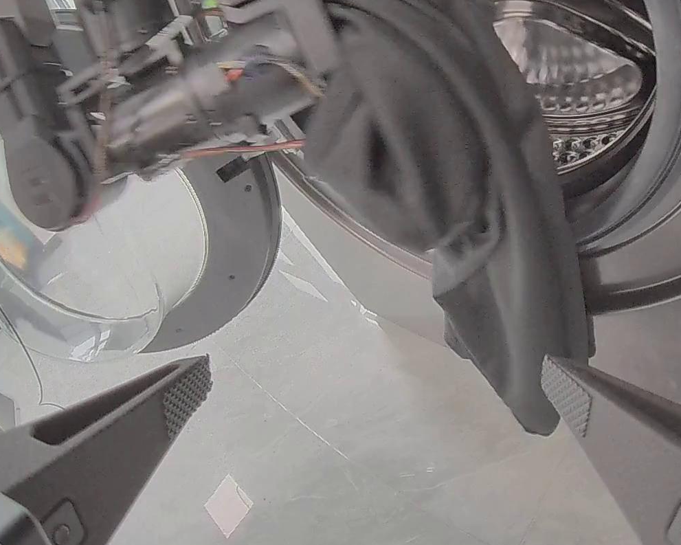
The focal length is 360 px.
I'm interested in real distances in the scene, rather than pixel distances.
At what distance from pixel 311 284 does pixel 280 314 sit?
0.10 m

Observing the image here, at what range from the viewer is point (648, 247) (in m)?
0.17

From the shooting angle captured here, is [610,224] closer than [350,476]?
Yes

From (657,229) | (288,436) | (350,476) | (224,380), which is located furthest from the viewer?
(224,380)

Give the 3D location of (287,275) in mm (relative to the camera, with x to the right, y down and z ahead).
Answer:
(-132, 11, 903)

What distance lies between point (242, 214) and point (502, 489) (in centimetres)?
47.5

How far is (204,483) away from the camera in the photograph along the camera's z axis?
2.112 feet

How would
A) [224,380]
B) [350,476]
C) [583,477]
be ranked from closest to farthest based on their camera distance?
1. [583,477]
2. [350,476]
3. [224,380]

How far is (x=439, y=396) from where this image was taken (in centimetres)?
55.0

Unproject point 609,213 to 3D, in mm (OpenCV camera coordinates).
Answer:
(157, -27, 174)

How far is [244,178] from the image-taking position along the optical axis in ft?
1.16

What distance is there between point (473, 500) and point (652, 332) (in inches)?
13.22

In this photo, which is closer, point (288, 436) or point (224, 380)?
point (288, 436)

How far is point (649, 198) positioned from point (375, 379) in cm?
53.1

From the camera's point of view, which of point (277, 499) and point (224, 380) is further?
point (224, 380)

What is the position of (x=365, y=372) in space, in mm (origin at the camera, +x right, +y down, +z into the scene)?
(43, 177, 640)

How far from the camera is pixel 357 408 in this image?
0.60 m

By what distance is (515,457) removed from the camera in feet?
1.45

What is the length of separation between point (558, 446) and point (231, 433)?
56.5 cm

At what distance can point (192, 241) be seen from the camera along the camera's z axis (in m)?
0.39

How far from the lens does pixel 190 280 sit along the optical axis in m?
0.42

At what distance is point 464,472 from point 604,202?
43.0cm

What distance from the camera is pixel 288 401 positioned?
2.222ft
